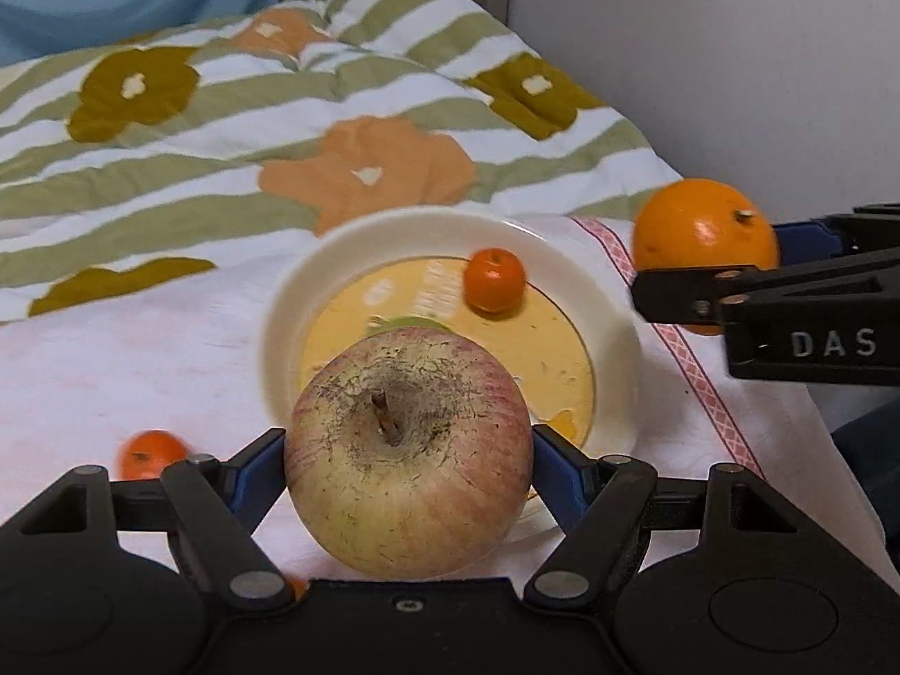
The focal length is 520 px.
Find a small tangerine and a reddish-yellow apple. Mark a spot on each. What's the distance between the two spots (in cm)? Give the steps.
Small tangerine: at (493, 279), depth: about 27.9 cm
Reddish-yellow apple: at (408, 451), depth: about 11.9 cm
Gap in the image plane: about 7.0 cm
Depth gap = 27.9 - 11.9 = 16.0 cm
Straight-line distance = sqrt(gap in the image plane^2 + depth gap^2) = sqrt(7.0^2 + 16.0^2) = 17.5 cm
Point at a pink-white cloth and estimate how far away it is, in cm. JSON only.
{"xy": [93, 350], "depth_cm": 27.0}
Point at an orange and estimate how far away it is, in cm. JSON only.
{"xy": [702, 237], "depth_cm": 15.2}
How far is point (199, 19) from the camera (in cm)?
113.0
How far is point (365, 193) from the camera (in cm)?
63.1
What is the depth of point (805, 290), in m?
0.090
